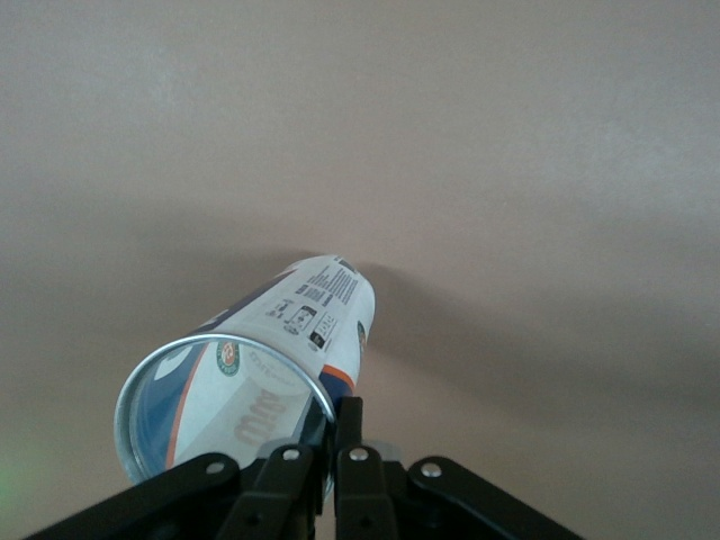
Camera distance of the point at x=588, y=179?
=> 13.7 inches
Need depth of the point at x=599, y=379 from the camera.
=> 15.0 inches
Can you tell if the point at x=394, y=104 is closer to the camera than the point at x=320, y=338? Write 1 for yes and 0 for no.
=> 0
